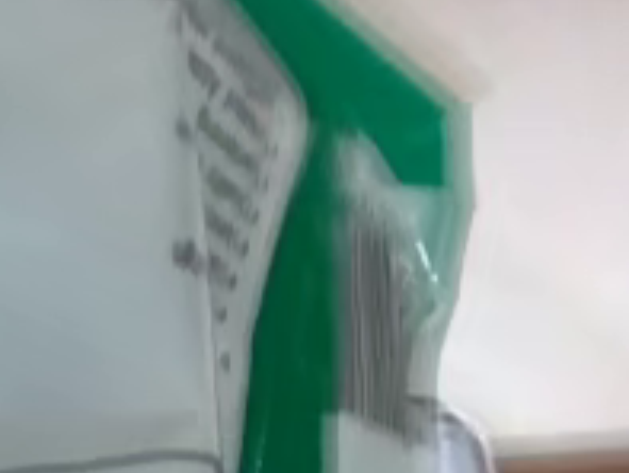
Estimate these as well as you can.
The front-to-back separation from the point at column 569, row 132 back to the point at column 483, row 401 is 11.6 centimetres.
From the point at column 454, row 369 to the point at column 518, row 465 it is 12.6 centimetres.
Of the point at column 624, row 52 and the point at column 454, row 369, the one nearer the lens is the point at column 624, row 52.
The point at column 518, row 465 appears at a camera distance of 78.6 centimetres.
